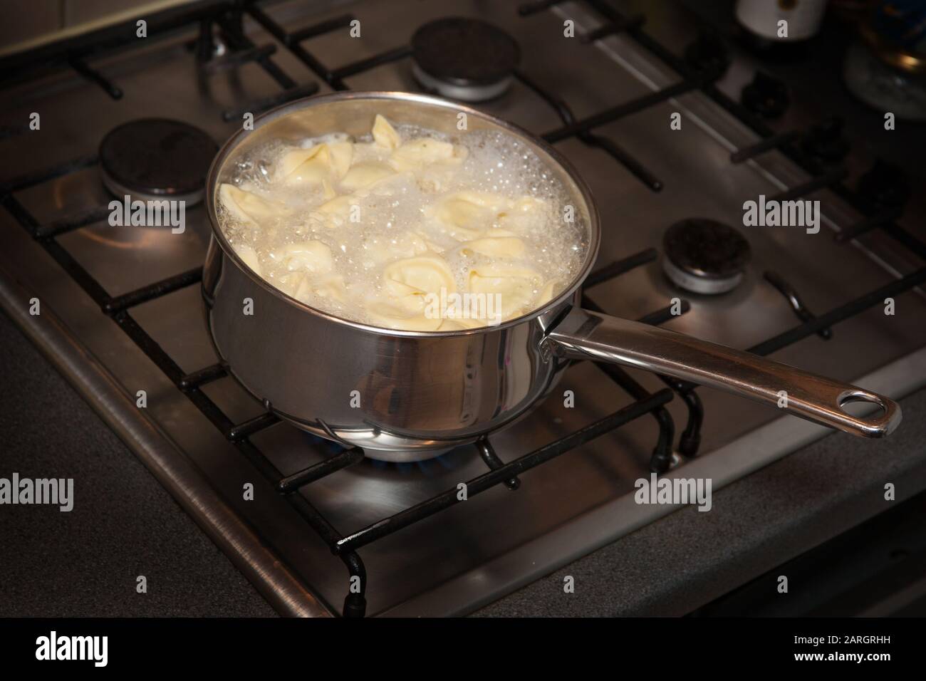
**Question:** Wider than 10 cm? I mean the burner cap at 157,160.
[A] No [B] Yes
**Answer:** [A]

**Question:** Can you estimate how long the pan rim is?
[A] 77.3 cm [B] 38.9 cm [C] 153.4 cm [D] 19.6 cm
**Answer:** [D]

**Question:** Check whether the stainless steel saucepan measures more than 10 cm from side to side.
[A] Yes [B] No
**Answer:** [A]

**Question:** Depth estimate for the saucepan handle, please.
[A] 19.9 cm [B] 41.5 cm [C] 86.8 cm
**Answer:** [C]

